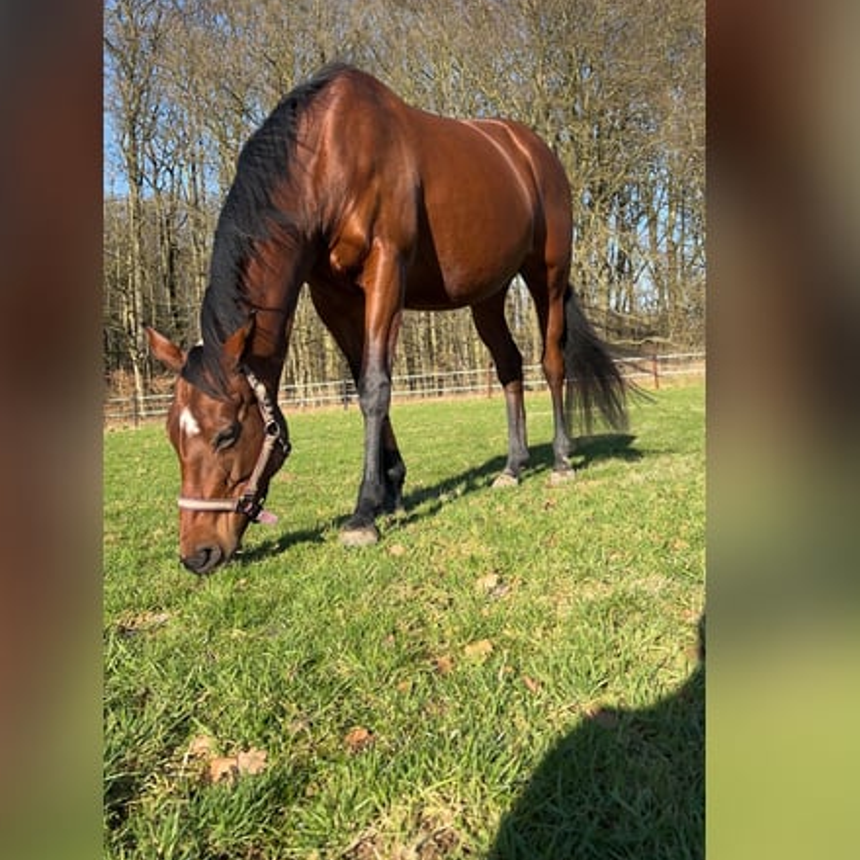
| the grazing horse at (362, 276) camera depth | 10.9 ft |
